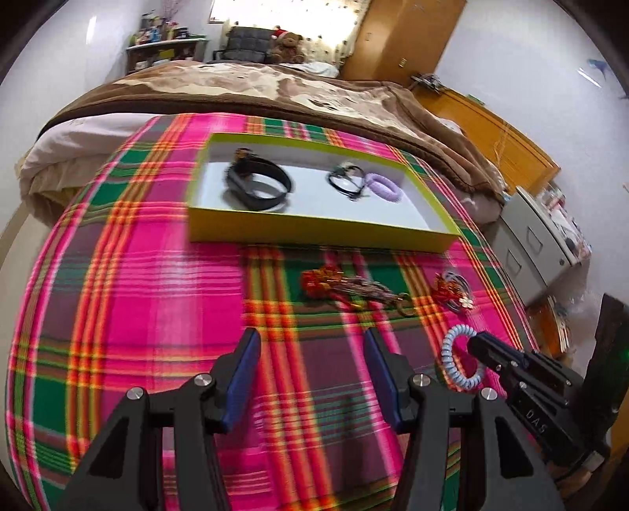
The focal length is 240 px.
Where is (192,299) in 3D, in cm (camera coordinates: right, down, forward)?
(-7.8, 1.9, 14.5)

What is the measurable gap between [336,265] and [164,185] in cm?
18.8

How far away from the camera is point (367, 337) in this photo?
0.374 feet

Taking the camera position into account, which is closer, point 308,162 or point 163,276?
point 163,276

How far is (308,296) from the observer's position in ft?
0.57

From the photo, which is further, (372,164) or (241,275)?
(372,164)

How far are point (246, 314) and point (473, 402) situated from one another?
135mm

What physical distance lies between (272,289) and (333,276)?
47mm

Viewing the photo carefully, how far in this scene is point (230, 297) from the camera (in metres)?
0.15

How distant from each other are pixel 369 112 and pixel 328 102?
0.908 ft

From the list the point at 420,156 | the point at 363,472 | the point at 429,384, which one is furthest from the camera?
the point at 420,156

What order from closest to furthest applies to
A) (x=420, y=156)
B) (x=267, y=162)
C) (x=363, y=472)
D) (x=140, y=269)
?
(x=363, y=472) → (x=140, y=269) → (x=267, y=162) → (x=420, y=156)

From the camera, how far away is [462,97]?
115.5cm

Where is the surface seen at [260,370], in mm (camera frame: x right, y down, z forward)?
(-29, 59, 132)

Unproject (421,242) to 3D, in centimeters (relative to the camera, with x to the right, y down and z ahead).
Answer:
(11.5, -2.9, 23.3)

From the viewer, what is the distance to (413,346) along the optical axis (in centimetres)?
17.3

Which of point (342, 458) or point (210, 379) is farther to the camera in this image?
point (342, 458)

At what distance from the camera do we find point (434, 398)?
6.5 cm

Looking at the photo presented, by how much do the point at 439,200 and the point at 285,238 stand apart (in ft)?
1.02

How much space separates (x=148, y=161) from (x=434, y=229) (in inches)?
14.41

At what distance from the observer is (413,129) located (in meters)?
1.05

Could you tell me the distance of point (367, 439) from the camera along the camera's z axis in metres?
0.12

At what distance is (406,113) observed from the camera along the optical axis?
3.863 feet
